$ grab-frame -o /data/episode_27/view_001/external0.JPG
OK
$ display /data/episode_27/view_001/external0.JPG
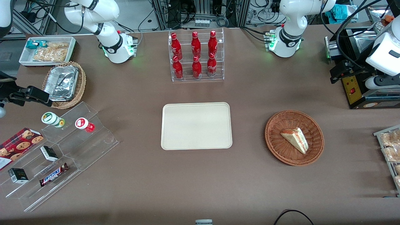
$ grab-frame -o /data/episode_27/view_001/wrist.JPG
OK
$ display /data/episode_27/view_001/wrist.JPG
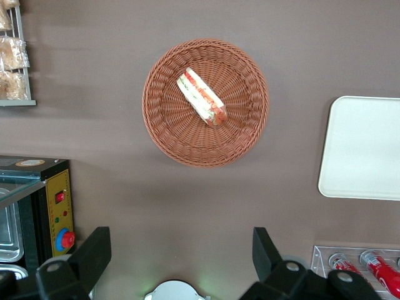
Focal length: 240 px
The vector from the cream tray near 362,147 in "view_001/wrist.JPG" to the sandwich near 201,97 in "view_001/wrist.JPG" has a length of 44 centimetres.
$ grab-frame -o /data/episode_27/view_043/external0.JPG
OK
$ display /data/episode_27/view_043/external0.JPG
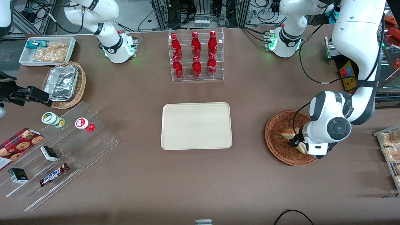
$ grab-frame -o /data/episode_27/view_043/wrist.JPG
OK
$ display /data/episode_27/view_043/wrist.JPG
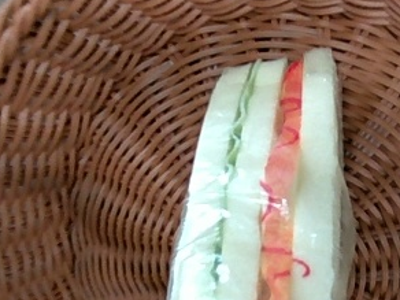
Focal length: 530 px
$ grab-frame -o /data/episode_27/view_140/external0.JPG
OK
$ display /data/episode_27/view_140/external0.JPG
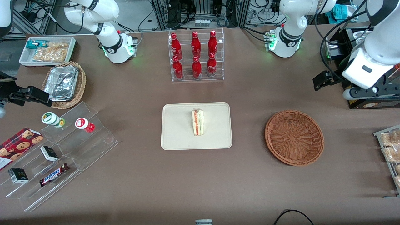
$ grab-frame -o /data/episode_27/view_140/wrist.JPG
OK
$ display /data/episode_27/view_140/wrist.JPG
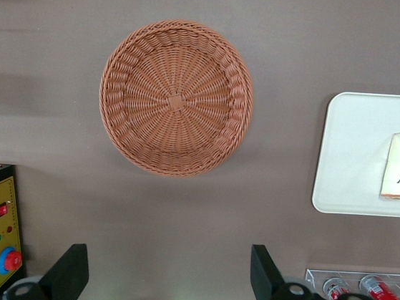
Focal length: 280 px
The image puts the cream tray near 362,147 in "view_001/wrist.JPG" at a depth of 62 centimetres.
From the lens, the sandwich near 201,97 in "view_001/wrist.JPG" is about 51 centimetres away.
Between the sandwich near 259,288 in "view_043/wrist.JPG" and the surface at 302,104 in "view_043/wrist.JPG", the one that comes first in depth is the sandwich near 259,288 in "view_043/wrist.JPG".
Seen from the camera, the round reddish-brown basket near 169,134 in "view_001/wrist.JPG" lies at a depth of 61 centimetres.
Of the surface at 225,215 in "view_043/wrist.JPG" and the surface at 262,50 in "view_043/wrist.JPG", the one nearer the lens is the surface at 225,215 in "view_043/wrist.JPG".
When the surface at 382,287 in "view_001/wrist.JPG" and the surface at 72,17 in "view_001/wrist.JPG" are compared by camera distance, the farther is the surface at 382,287 in "view_001/wrist.JPG".
